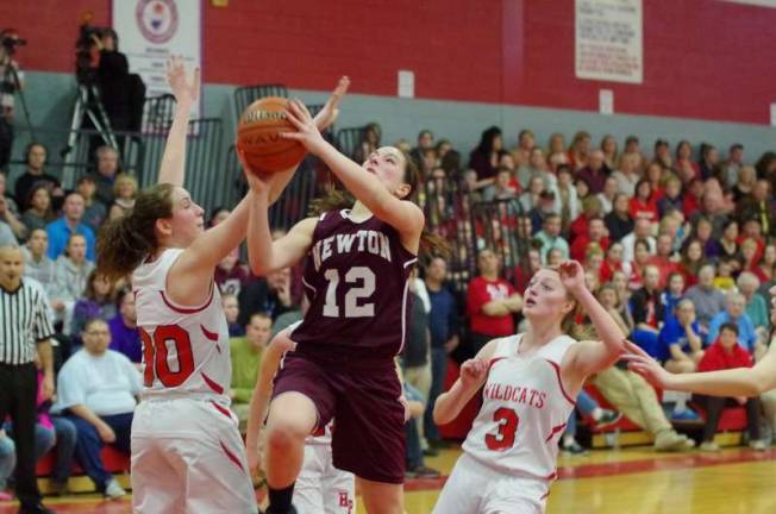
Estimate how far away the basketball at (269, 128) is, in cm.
459.8
